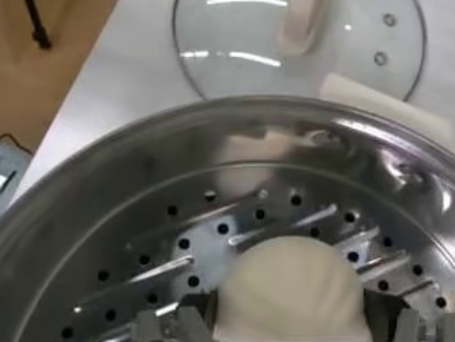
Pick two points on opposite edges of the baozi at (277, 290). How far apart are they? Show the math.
Physical size ~ 7.5 cm
Edge pixels: (219, 290), (363, 290)
Size in pixels = 363 - 219 = 144 px
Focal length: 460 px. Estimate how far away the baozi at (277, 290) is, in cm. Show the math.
Depth = focal length * physical size / size in pixels = 460 * 7.5 / 144 = 24.0 cm
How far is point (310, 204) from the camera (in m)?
0.286
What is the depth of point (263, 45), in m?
0.501
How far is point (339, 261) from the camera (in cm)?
24.6
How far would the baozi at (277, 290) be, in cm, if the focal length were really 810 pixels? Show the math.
Depth = focal length * physical size / size in pixels = 810 * 7.5 / 144 = 42.2 cm
